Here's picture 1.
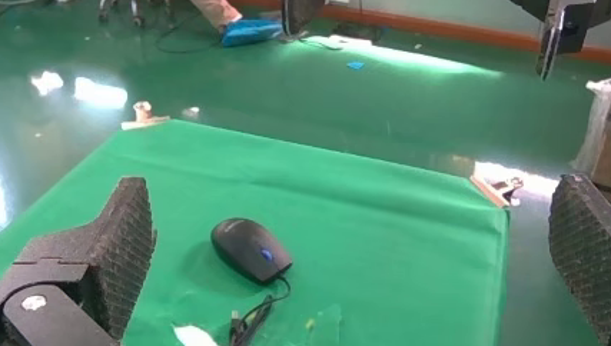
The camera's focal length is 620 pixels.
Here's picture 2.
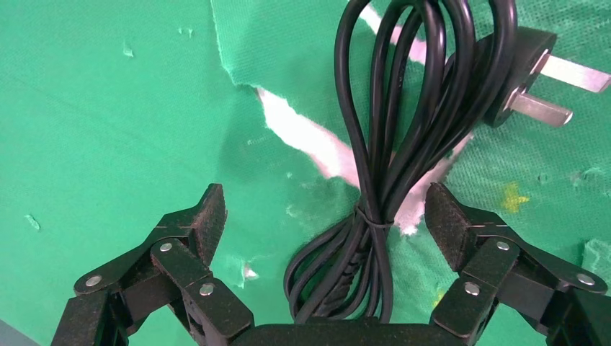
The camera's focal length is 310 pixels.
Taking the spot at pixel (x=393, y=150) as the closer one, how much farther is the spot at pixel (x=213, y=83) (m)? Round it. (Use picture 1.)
0.4 m.
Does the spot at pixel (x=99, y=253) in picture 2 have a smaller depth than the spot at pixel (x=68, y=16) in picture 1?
Yep.
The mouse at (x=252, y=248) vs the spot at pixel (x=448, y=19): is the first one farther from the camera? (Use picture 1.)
Nope.
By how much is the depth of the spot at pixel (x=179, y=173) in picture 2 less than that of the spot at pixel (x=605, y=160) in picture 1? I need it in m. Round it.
1.8 m.
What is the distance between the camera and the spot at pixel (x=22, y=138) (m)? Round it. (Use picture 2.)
0.2 m.
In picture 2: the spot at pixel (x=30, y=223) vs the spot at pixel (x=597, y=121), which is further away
The spot at pixel (x=30, y=223).
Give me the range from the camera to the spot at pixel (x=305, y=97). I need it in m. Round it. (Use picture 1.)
2.7 m.
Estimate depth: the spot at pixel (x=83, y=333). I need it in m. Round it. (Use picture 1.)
0.1 m.
